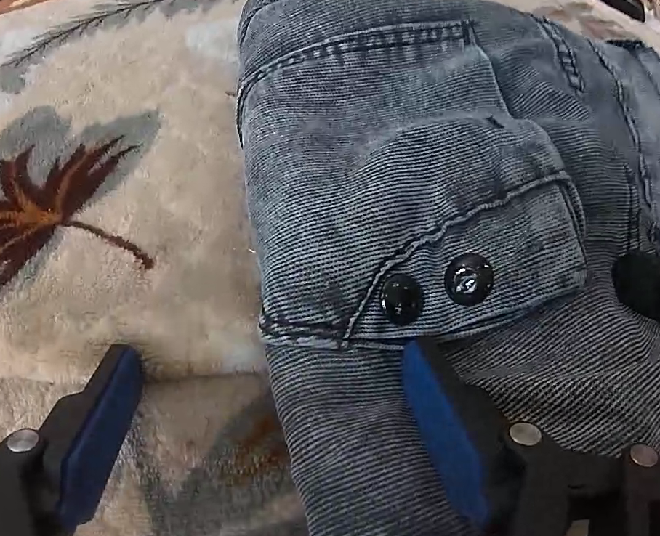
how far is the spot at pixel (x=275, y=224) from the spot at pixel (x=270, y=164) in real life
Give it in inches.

about 0.9 inches

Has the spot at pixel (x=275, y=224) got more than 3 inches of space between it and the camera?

yes

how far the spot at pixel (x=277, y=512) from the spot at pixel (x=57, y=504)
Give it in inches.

about 2.3 inches

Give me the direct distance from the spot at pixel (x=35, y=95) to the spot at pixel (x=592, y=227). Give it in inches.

about 9.9 inches

